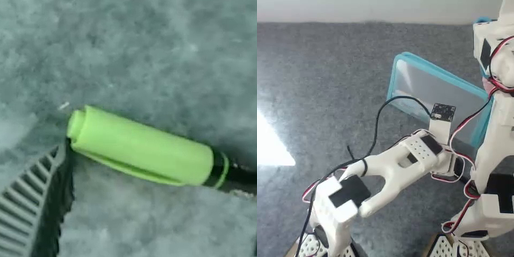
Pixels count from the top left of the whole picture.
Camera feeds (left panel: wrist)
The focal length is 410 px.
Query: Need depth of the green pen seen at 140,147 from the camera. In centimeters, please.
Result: About 12.1 cm from the camera.
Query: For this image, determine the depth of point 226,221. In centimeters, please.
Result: Maybe 14.7 cm.
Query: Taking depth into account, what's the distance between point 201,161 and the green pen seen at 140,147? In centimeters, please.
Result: I get 2.0 cm.
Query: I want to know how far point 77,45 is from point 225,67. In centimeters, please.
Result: roughly 4.7 cm
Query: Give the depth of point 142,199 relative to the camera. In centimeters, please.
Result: The depth is 13.9 cm.
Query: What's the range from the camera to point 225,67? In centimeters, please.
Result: Maybe 12.8 cm.
